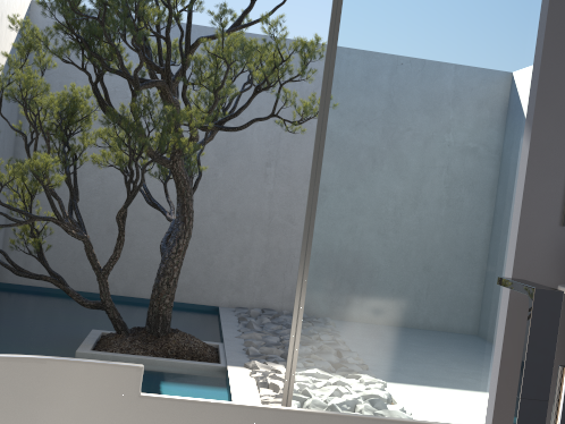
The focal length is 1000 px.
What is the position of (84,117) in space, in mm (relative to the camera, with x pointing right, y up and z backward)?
(-1460, 699, -7551)

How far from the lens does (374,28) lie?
14.0 ft

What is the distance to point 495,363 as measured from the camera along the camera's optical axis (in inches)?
169

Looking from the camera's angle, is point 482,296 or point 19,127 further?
point 19,127

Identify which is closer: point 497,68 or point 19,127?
point 497,68

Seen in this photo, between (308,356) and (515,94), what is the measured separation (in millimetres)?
1449

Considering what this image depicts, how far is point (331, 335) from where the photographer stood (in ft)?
14.1

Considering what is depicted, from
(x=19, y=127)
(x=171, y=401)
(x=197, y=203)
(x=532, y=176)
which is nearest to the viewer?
(x=171, y=401)

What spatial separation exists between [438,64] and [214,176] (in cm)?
594

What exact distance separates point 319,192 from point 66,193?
20.1ft

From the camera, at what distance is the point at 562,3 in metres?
4.22

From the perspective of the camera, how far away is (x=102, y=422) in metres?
2.55

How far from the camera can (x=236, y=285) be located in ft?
33.2

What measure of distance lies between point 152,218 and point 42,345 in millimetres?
3153

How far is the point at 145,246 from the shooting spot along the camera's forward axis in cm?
1004

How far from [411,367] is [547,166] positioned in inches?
41.3

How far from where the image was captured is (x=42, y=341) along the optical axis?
7.17 metres

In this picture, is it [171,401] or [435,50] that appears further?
[435,50]

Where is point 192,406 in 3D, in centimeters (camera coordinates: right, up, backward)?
(-23, -50, -257)

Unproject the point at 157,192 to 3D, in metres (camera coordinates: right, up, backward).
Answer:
(-1.24, 0.19, -10.04)

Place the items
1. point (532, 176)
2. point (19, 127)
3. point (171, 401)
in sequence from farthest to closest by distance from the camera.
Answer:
point (19, 127) → point (532, 176) → point (171, 401)

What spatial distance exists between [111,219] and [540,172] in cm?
642

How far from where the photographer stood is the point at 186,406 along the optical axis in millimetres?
2570
